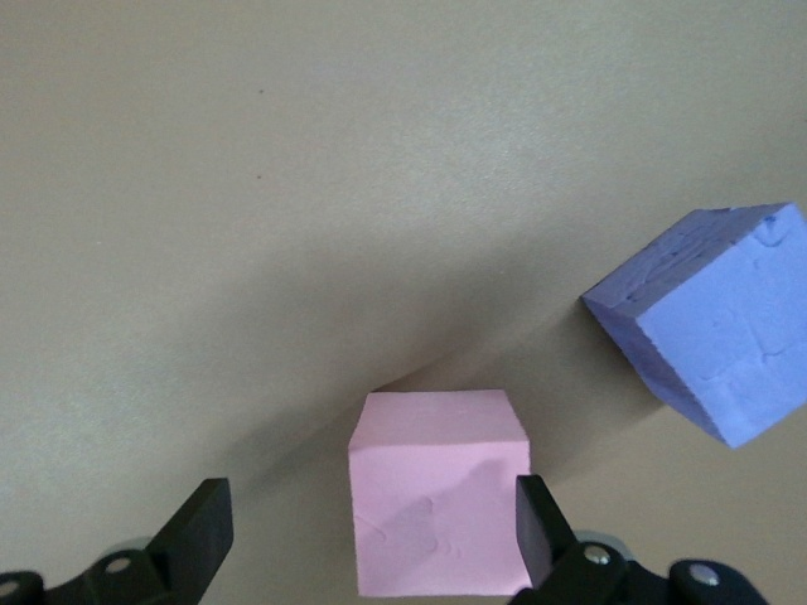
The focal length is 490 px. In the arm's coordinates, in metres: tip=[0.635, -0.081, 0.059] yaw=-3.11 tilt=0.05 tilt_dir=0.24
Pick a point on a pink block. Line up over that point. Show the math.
Pink block: at (438, 459)
Going straight down, the gripper lands at: (376, 471)
Gap right in the image ~ 0.021 m
Gap up in the image ~ 0.004 m
Image right, in the arm's axes = (cos(yaw), sin(yaw)) = (cos(-3.11), sin(-3.11)) = (-1.000, -0.032)
Image up, in the arm's axes = (-sin(yaw), cos(yaw)) = (0.032, -1.000)
Move = gap right * image right + gap up * image up = 0.021 * (-1.000, -0.032) + 0.004 * (0.032, -1.000) = (-0.021, -0.005) m
New position = tip + move = (0.635, -0.081) + (-0.021, -0.005) = (0.614, -0.086) m
Length of the move = sqrt((-0.021)**2 + (-0.005)**2) = 0.022 m
Lined up before the move (within 0.02 m)? 0.022 >= 0.02, so no
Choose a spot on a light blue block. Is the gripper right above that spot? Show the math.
Light blue block: at (704, 309)
Going straight down, the gripper lands at: (376, 471)
Gap right in the image ~ 0.107 m
Gap up in the image ~ 0.058 m
Image right, in the arm's axes = (cos(yaw), sin(yaw)) = (cos(-3.11), sin(-3.11)) = (-1.000, -0.032)
Image up, in the arm's axes = (-sin(yaw), cos(yaw)) = (0.032, -1.000)
Move = gap right * image right + gap up * image up = 0.107 * (-1.000, -0.032) + 0.058 * (0.032, -1.000) = (-0.105, -0.061) m
New position = tip + move = (0.635, -0.081) + (-0.105, -0.061) = (0.530, -0.142) m
Length of the move = sqrt((-0.105)**2 + (-0.061)**2) = 0.121 m
Lined up (within 0.02 m)? 0.121 >= 0.02, so no
